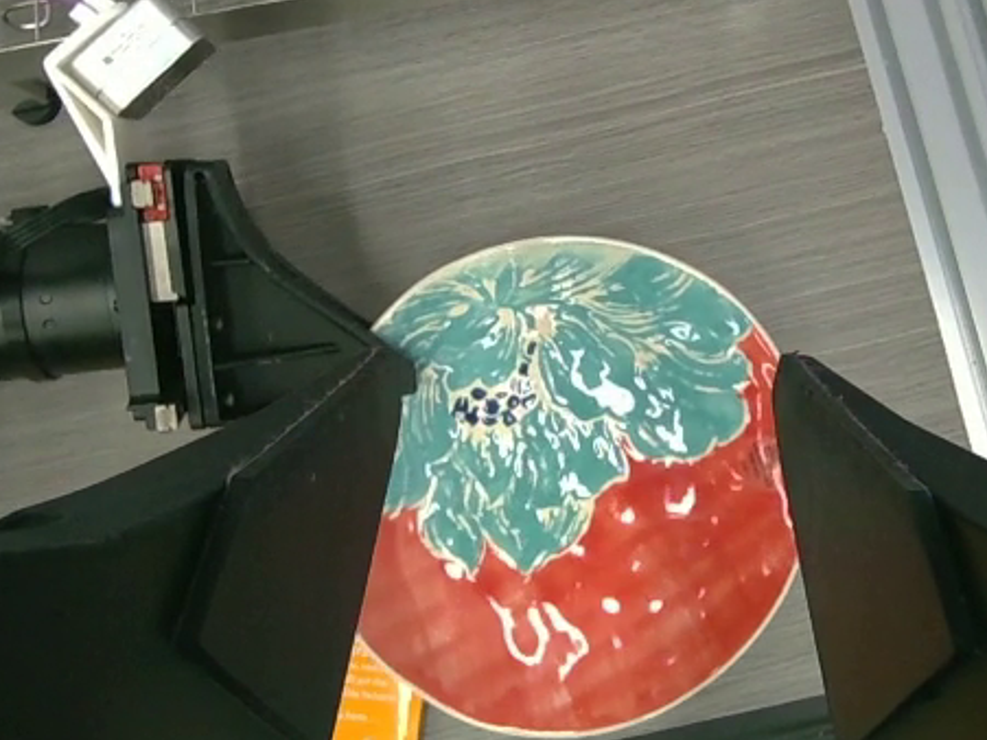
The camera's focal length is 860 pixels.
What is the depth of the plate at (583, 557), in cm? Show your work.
Real size ≈ 19.3 cm
Edge pixels: (571, 734), (597, 239)
Size in the image = √((597 − 571)² + (734 − 239)²) = 496 px
Distance from the camera = focal length × real size ÷ size in the image = 860 × 19.3 ÷ 496 = 33.5 cm
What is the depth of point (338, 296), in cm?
42.5
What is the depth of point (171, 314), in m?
0.306
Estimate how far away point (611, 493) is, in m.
0.351
